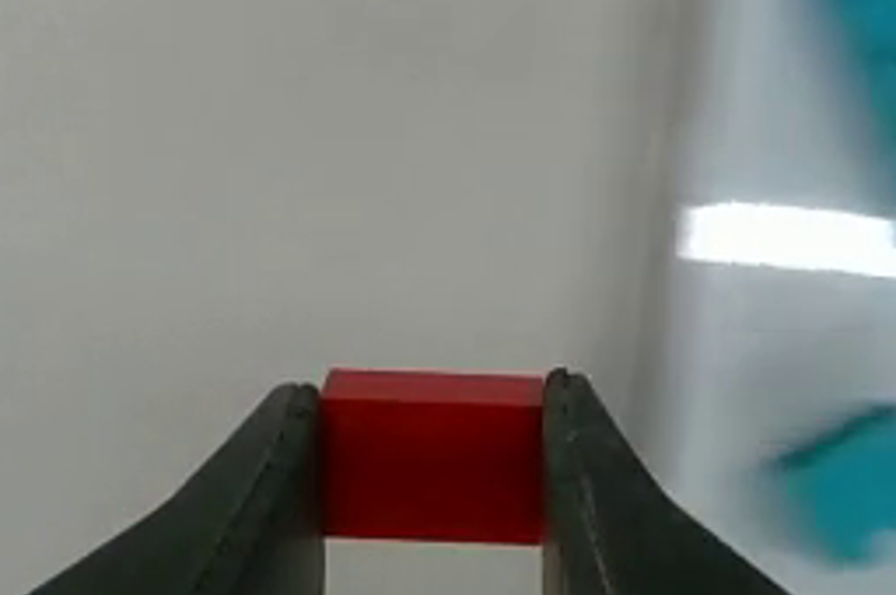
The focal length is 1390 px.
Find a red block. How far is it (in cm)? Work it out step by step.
Position in the image: (428, 456)
Edges: (430, 541), (436, 377)
Size in pixels = √((436 − 430)² + (541 − 377)²) = 164 px
Real size ≈ 1.7 cm
Distance = focal length × real size ÷ size in pixels = 1390 × 1.7 ÷ 164 = 14.4 cm
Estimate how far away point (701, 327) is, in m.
0.306
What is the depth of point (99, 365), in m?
0.335
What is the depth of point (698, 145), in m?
0.309
